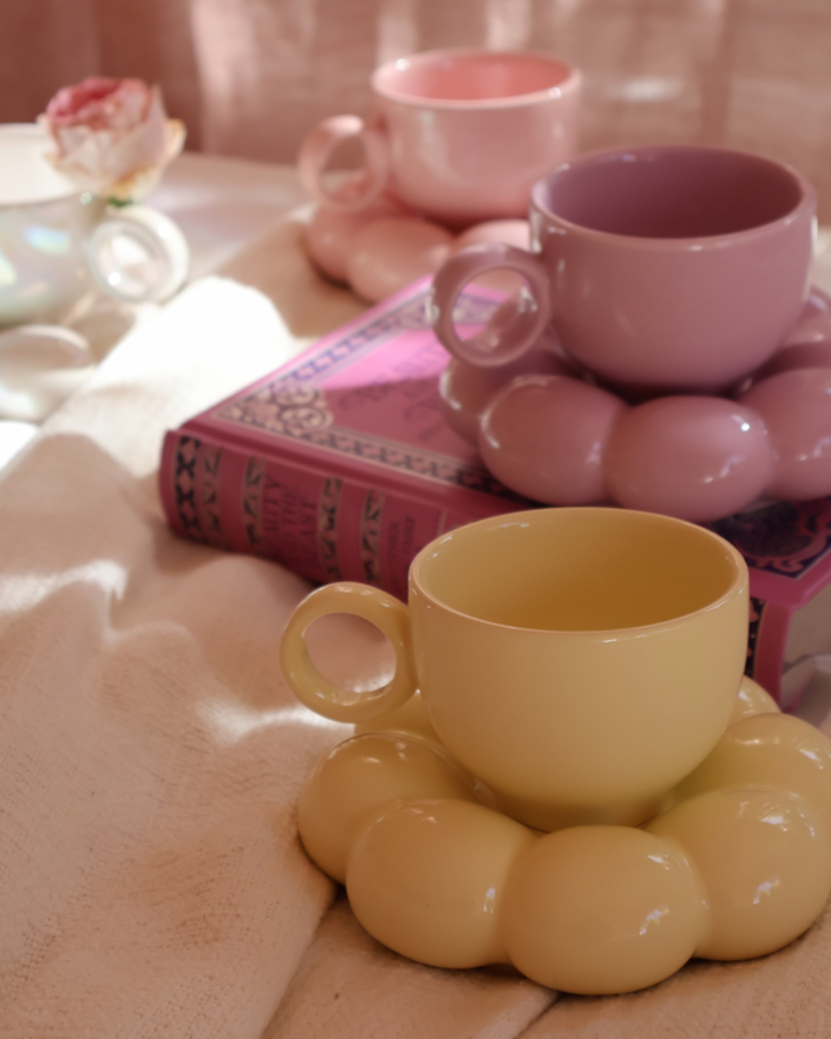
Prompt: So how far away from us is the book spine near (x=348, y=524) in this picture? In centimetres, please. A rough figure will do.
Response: 57cm

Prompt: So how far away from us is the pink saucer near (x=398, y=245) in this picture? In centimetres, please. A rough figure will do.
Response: 76cm

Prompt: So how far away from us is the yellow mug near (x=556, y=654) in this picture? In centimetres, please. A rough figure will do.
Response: 42cm

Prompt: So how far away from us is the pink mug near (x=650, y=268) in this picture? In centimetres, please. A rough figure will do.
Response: 52cm

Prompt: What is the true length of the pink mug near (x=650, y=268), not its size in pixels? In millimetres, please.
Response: 122mm

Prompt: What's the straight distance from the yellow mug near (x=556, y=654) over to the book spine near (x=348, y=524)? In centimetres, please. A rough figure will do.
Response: 16cm

